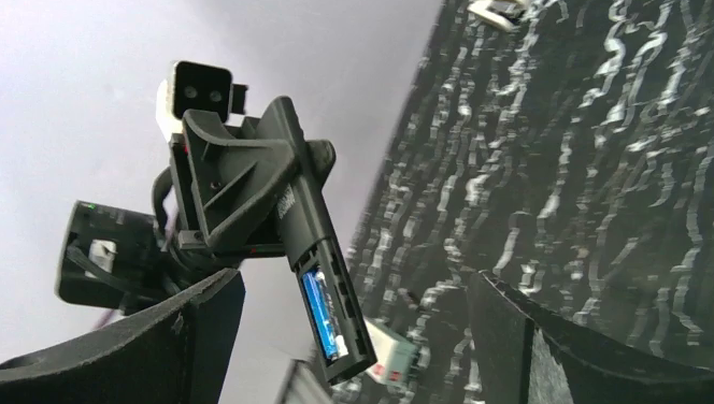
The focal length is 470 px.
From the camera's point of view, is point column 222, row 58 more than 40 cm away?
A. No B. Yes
B
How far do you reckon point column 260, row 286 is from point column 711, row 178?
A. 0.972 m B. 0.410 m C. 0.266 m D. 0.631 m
D
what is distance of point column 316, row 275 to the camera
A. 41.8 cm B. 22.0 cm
B
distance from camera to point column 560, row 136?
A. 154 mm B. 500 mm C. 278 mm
B
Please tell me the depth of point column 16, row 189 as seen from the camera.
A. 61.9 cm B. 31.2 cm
A
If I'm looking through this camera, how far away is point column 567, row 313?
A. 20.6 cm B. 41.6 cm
B
